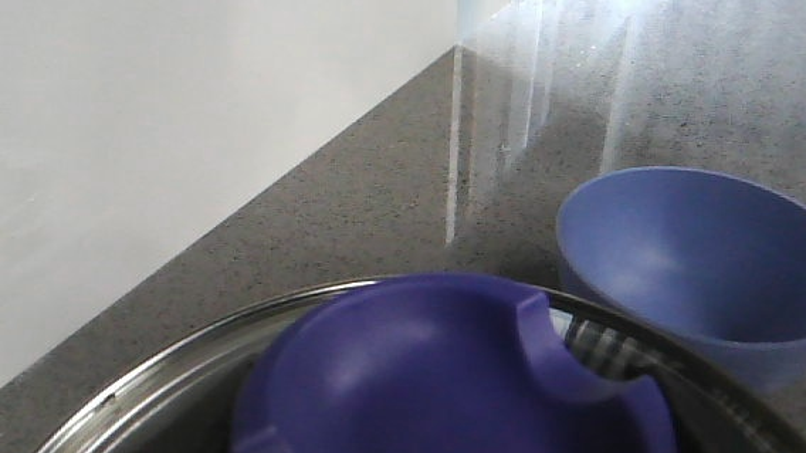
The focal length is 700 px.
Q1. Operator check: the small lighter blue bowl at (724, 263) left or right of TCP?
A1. I'd say right.

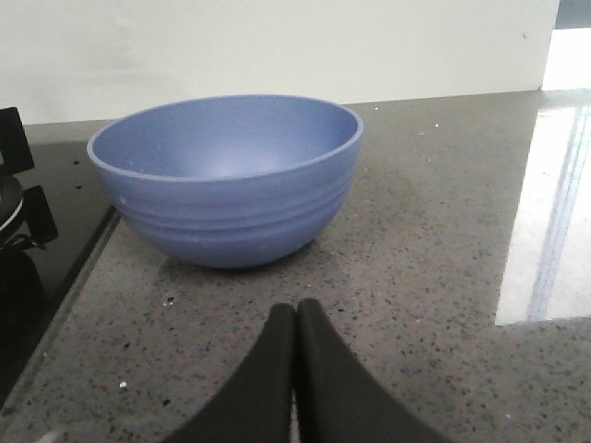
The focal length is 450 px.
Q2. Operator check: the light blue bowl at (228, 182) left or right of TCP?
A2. I'd say left.

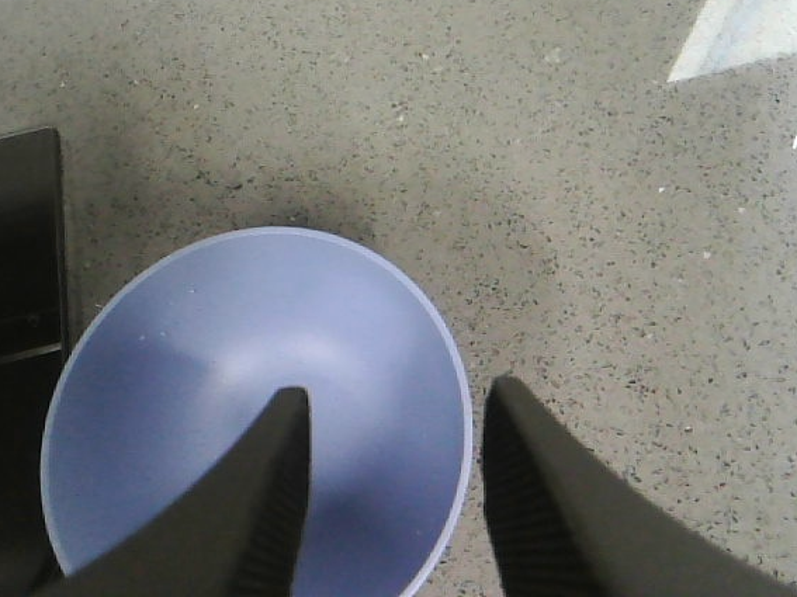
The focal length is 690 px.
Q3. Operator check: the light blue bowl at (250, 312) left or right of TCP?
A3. I'd say left.

